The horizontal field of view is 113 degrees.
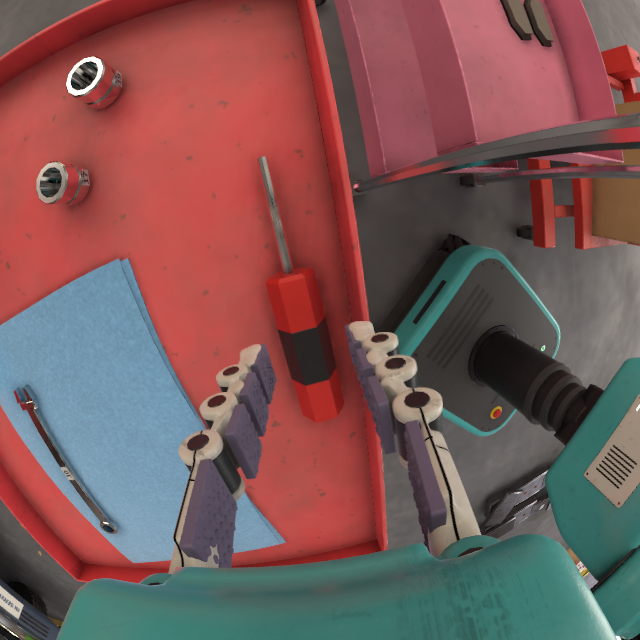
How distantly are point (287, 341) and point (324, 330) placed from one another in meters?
0.023

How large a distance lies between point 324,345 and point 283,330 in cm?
2.6

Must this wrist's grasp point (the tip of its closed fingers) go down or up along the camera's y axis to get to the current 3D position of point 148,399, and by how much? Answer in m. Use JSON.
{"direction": "down", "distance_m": 0.034}

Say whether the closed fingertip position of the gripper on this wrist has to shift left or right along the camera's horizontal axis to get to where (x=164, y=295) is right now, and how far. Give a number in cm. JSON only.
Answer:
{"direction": "left", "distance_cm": 9.6}

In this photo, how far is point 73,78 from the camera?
0.114 metres

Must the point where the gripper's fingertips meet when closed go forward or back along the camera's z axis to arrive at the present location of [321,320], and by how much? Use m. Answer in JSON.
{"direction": "forward", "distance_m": 0.047}

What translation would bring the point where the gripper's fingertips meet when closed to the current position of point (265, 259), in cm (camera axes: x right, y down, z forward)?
(-2.9, -6.1, 4.9)

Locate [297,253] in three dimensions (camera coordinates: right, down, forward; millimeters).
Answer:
(-14, -41, 199)

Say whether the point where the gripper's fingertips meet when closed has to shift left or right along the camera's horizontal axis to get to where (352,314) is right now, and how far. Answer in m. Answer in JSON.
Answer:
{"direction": "right", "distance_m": 0.026}

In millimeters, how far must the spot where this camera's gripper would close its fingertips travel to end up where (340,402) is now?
77

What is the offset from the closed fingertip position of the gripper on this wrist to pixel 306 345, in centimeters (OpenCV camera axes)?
(-0.3, -0.9, 4.2)

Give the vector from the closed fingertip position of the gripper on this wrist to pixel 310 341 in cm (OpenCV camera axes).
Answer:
(-0.1, -1.1, 4.1)

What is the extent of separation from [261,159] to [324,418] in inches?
6.47

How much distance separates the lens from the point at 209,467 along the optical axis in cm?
8.2

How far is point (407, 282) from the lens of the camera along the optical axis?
999 millimetres

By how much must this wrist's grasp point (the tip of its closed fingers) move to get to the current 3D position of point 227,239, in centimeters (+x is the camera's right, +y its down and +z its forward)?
(-5.2, -7.3, 4.1)

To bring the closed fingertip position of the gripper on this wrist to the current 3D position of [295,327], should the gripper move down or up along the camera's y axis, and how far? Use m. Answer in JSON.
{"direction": "up", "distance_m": 0.019}

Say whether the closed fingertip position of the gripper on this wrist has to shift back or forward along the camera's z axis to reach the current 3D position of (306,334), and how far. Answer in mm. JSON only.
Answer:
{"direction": "forward", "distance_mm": 40}

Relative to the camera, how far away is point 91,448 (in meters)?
0.214

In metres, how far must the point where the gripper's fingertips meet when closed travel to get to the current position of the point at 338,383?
0.071
